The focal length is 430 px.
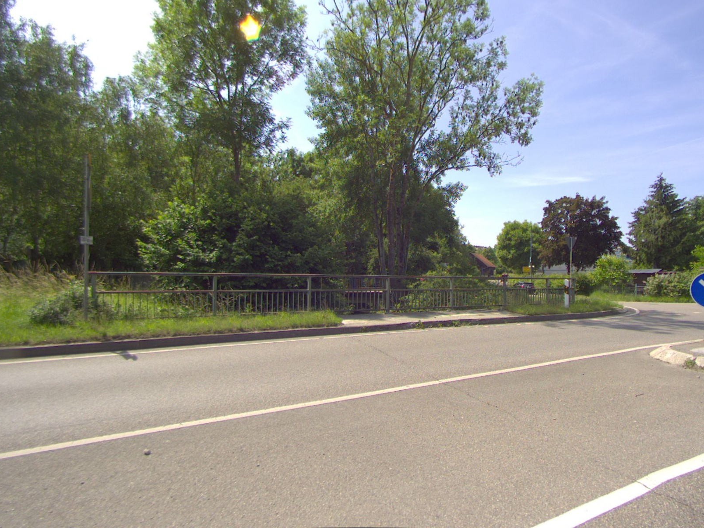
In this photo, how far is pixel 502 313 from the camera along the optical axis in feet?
39.5

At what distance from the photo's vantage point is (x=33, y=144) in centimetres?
1671

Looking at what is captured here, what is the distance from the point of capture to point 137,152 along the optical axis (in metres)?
20.7

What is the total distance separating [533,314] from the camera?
1272 cm

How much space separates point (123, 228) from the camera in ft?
78.6

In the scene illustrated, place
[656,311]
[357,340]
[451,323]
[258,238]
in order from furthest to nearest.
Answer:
1. [656,311]
2. [258,238]
3. [451,323]
4. [357,340]

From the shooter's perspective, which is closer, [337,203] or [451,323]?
[451,323]

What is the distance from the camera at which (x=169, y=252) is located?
12.6 meters

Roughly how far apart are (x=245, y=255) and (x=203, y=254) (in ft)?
4.27

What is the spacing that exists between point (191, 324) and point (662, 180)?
2729 inches

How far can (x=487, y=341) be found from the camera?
326 inches

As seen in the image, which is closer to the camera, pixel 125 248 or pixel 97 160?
pixel 97 160

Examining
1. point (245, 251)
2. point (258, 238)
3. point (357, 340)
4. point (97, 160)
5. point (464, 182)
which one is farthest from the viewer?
point (464, 182)

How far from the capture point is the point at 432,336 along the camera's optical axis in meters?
8.75

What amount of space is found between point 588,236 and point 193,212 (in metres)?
57.5

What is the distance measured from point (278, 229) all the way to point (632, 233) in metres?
66.2

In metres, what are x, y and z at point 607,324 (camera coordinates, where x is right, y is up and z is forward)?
(6.75, -1.54, 11.26)

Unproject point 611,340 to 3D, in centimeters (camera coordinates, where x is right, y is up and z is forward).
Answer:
(518, -147, 850)

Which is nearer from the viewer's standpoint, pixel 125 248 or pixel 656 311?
pixel 656 311

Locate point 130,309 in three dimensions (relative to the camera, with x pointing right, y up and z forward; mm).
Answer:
(-4468, -875, 8853)

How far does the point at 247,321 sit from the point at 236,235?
4.01 metres

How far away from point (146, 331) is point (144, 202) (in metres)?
15.0

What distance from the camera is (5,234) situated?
690 inches
